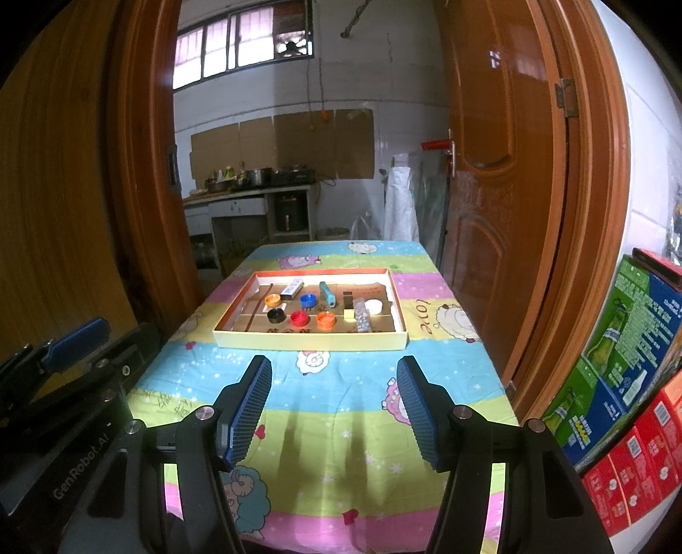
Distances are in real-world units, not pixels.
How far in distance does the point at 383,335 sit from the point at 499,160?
2.317 feet

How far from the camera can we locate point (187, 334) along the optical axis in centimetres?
42.2

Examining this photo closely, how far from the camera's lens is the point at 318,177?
2204 millimetres

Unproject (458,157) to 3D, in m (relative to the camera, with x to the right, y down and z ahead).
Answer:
(0.564, -0.622, 1.011)

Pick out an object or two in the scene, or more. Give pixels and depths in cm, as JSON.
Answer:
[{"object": "colourful cartoon-sheep tablecloth", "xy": [341, 426], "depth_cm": 26.6}]

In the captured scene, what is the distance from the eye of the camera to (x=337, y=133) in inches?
79.13

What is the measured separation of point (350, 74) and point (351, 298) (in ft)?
7.58

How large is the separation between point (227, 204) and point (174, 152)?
157.2 cm

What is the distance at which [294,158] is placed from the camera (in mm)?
2128

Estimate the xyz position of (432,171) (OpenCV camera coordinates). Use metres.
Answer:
(0.834, -1.035, 1.998)

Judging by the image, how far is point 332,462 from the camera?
8.90 inches

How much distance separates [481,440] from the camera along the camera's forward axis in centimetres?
6.2

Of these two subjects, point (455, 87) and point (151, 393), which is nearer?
point (151, 393)

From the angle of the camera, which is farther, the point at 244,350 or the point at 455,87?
the point at 455,87

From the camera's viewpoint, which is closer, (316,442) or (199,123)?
(316,442)

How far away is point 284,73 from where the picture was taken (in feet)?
5.69

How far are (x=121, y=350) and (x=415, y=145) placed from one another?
2483 millimetres

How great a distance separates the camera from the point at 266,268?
0.68m
